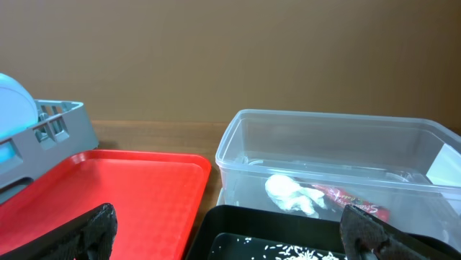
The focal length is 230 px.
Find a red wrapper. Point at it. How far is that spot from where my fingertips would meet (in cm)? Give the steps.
Where the fingertips would meet: pixel (227, 215), depth ~ 9.5 cm
Red wrapper: pixel (343, 198), depth ~ 27.0 cm
Forward = object depth - fingertip depth = 27.0 - 9.5 = 17.5 cm
Right of the fingertips ~ 13.4 cm
Down from the fingertips ~ 4.5 cm
Straight-line distance = sqrt(forward**2 + right**2 + down**2) = sqrt(17.5**2 + 13.4**2 + 4.5**2) = 22.5 cm
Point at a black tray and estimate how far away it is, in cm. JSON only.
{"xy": [287, 228], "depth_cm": 28.8}
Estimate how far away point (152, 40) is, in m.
0.570
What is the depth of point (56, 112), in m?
0.535
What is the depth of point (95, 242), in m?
0.081
